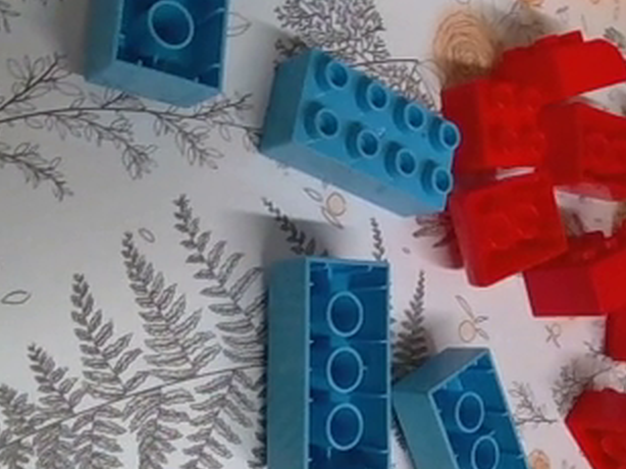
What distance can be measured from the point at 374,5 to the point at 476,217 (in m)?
0.083

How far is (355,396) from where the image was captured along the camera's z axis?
242mm

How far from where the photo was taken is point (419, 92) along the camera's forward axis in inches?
11.43

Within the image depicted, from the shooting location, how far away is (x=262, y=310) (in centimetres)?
24.2

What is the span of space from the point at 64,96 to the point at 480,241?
0.142 metres

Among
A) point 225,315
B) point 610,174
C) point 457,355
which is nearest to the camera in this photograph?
point 225,315

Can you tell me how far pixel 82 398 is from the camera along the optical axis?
207mm

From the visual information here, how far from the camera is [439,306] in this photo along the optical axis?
0.936ft

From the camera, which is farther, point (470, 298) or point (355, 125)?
point (470, 298)

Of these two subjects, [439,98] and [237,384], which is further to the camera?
[439,98]

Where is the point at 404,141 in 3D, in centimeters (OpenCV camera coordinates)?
(3.0, -3.0, 25.7)

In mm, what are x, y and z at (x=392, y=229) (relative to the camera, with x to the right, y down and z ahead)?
(28, -2, 276)

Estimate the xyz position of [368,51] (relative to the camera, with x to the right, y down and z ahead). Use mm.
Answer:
(19, -64, 277)

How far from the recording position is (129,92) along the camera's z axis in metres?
0.222

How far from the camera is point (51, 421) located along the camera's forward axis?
0.202 m

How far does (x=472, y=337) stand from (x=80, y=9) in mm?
176

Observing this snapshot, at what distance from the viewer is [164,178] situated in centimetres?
22.6

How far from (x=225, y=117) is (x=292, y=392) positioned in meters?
0.084

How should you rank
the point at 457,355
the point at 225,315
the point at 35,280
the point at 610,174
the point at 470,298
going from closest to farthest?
the point at 35,280 < the point at 225,315 < the point at 457,355 < the point at 470,298 < the point at 610,174

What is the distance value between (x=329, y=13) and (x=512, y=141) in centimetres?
7.9

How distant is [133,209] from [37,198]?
0.086ft

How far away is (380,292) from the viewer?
0.241 m

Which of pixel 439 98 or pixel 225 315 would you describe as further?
pixel 439 98
